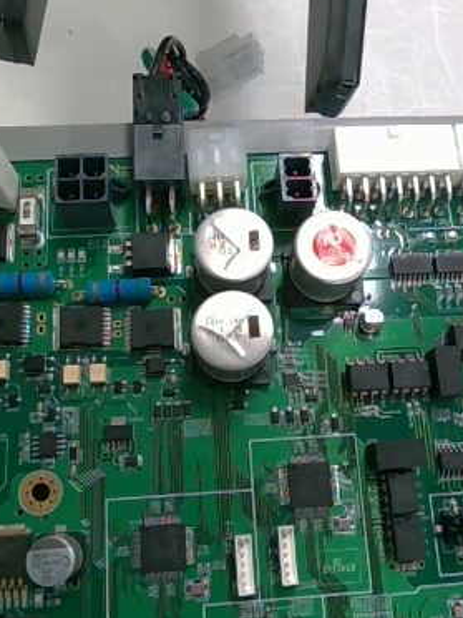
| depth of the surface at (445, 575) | 14 centimetres |
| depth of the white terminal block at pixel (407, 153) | 16 centimetres |
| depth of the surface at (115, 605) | 14 centimetres |
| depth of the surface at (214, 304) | 14 centimetres |
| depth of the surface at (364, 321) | 15 centimetres |
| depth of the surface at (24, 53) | 18 centimetres |
